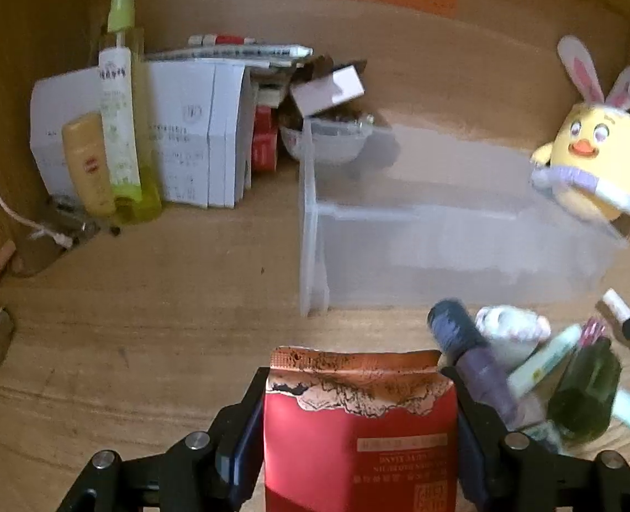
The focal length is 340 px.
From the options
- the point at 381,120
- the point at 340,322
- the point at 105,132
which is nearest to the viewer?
the point at 340,322

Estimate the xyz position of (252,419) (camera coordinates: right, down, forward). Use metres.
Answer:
(-0.018, 0.043, 0.083)

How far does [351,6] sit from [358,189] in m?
0.237

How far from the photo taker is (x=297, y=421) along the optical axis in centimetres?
8.2

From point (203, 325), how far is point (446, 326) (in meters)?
0.146

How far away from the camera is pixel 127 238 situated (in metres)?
0.266

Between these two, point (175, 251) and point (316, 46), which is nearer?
point (175, 251)

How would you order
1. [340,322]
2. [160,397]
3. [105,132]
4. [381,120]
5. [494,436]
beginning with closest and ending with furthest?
[494,436] → [160,397] → [340,322] → [105,132] → [381,120]

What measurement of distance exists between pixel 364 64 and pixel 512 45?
0.716 ft

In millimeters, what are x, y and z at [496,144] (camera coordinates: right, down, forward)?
(265, -174, 439)

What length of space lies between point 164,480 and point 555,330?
267 millimetres

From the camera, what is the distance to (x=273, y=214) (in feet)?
0.999

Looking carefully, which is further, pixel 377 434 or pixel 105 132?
pixel 105 132

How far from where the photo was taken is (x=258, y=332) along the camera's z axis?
19.9cm

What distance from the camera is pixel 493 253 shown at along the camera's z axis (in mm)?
190

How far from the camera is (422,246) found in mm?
184

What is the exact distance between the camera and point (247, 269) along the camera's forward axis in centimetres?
24.3

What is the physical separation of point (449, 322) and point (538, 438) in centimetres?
8.5

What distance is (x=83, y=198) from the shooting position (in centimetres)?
26.7

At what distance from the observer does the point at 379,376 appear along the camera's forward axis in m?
0.091

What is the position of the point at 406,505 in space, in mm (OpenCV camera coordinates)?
(23, 67, 71)

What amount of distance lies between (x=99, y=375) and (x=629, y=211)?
0.547 metres

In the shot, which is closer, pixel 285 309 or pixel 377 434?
pixel 377 434
